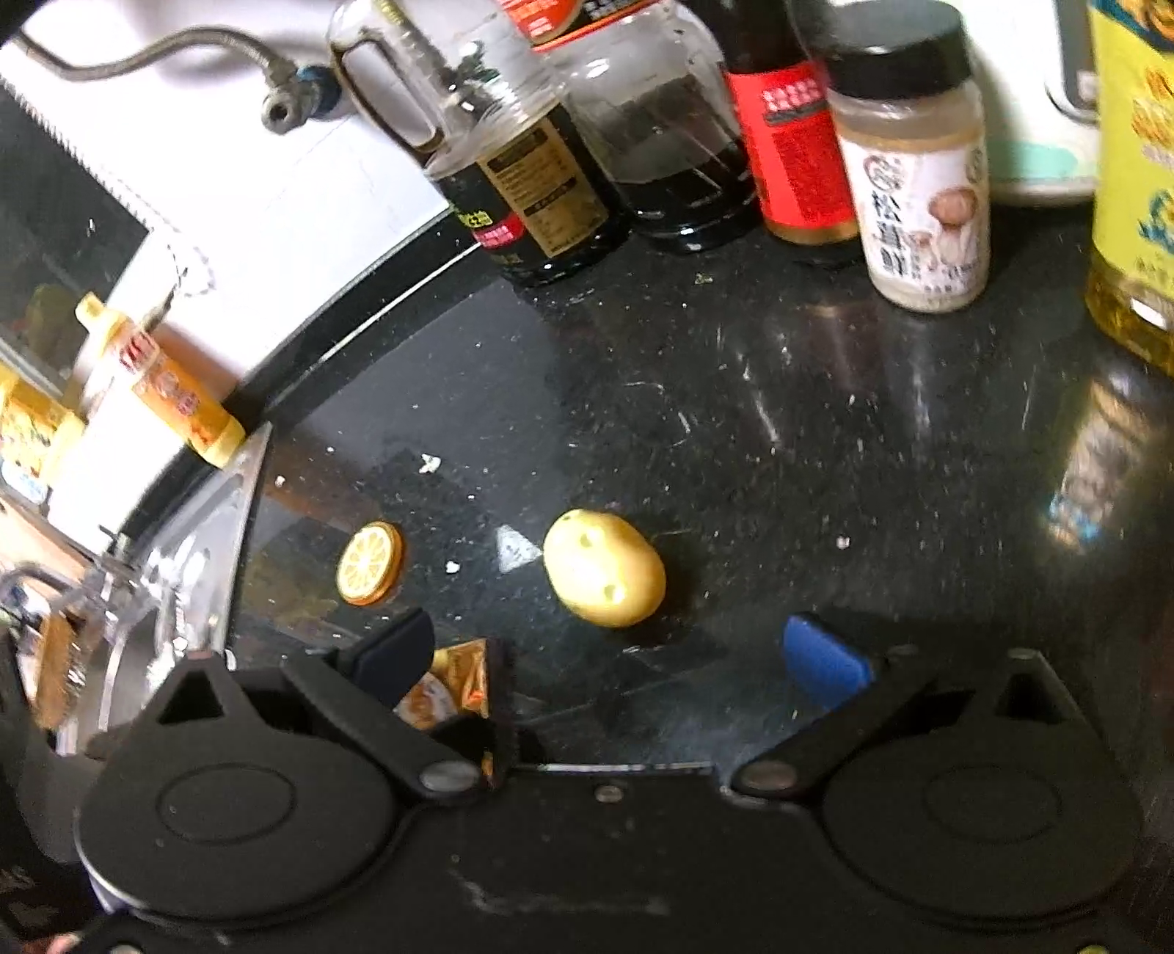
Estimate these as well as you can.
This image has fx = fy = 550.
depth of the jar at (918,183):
5.5 in.
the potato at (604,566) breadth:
1.8 in.
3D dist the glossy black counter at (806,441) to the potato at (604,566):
3.4 in.
